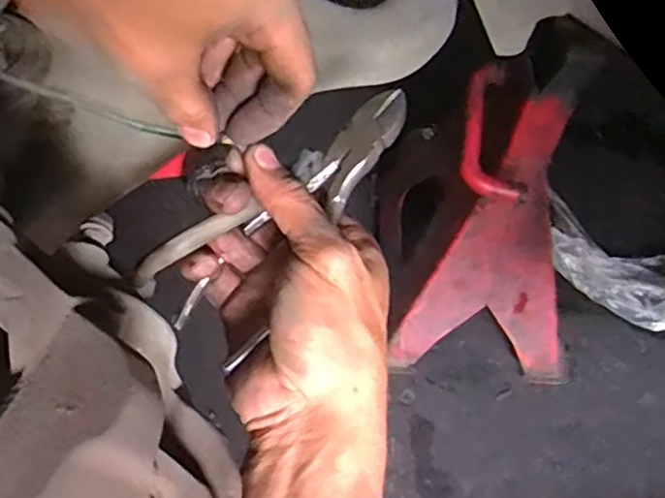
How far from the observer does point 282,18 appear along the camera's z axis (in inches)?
9.05

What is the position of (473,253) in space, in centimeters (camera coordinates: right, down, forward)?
(12.6, 0.4, 58.3)

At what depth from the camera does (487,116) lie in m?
0.538

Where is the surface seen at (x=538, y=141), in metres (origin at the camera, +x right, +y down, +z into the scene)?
(0.161, -0.084, 0.512)

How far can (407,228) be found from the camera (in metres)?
0.680

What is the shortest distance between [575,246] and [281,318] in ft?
1.841

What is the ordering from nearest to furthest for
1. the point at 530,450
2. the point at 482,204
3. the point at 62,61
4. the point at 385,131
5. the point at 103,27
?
the point at 103,27 < the point at 385,131 < the point at 62,61 < the point at 482,204 < the point at 530,450

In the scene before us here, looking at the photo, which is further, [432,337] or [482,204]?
[432,337]

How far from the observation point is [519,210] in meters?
0.552

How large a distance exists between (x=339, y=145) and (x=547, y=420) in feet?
1.476

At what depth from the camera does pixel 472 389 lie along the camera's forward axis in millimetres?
670

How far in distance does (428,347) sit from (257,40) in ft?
1.564

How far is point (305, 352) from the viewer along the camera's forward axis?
259mm

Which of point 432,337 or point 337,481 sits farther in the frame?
point 432,337

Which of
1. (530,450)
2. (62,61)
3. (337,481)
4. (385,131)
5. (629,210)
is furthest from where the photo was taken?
(629,210)

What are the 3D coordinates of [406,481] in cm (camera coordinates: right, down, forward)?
(6.4, 20.2, 57.0)

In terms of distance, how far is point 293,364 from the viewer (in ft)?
0.855

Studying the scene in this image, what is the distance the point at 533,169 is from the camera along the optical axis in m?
0.524

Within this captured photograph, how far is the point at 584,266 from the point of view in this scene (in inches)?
28.53

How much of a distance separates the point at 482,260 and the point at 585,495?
9.34 inches

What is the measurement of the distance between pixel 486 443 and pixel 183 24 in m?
0.536

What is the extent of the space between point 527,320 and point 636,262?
21.2 cm

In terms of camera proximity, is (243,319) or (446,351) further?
(446,351)
